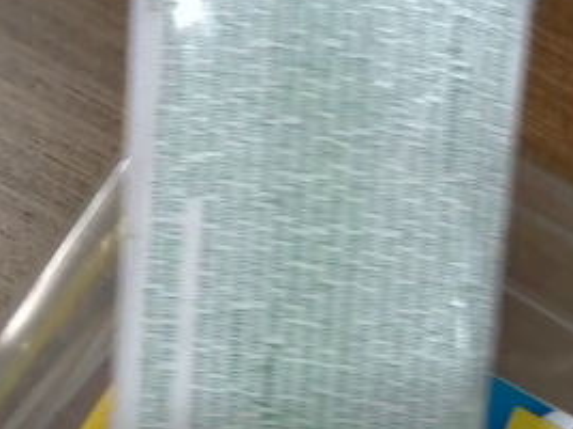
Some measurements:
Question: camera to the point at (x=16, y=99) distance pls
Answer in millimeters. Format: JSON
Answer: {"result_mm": 223}

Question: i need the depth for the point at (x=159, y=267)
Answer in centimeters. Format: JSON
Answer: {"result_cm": 8}

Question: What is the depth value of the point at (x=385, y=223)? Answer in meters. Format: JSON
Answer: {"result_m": 0.08}

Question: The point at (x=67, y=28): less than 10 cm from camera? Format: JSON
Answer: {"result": false}

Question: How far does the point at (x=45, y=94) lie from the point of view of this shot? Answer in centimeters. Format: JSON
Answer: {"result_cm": 22}

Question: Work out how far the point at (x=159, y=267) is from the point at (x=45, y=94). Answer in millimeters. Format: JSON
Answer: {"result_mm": 161}

